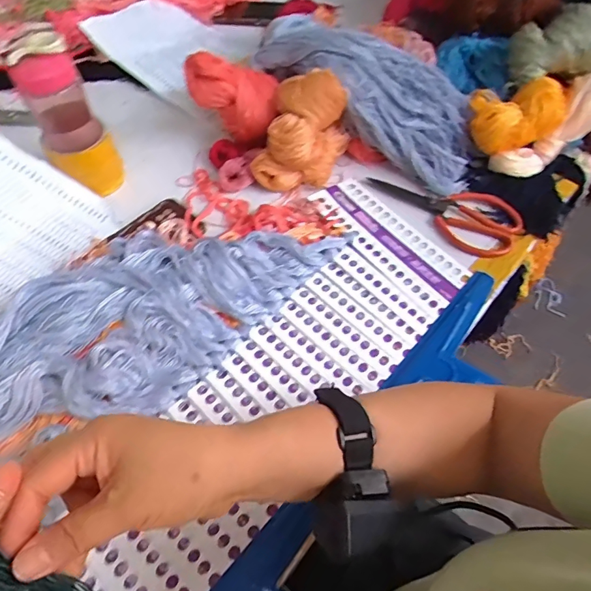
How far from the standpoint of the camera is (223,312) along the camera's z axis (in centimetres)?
50.1

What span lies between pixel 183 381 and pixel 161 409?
3.4 centimetres

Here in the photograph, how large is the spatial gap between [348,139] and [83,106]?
13.67 inches

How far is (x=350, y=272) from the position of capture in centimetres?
54.8

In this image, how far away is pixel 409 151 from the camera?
0.613 m

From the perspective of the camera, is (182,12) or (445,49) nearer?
(445,49)

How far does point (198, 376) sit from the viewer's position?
46.7 centimetres

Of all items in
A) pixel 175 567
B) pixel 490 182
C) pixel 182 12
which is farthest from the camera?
pixel 182 12

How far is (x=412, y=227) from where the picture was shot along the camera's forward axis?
589 millimetres

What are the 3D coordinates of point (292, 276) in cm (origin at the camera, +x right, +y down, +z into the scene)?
(-0.3, -2.2, 53.1)

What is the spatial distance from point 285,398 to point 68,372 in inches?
8.35

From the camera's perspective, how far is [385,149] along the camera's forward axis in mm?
617

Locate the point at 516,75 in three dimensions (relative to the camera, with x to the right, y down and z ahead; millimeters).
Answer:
(306, -305, 620)

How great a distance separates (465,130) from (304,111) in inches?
9.21

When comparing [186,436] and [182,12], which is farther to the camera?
[182,12]

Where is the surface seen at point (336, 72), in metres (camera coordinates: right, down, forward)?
(0.052, -0.286, 0.575)

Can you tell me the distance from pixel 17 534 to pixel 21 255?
42.6 cm

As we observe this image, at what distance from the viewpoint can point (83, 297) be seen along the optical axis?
0.475 metres

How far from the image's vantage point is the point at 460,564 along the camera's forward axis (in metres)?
0.287

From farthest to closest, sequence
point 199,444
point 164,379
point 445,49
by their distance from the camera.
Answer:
point 445,49, point 164,379, point 199,444

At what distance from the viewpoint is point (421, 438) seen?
0.319 metres

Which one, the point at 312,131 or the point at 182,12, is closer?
the point at 312,131

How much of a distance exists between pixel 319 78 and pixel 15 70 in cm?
34.0
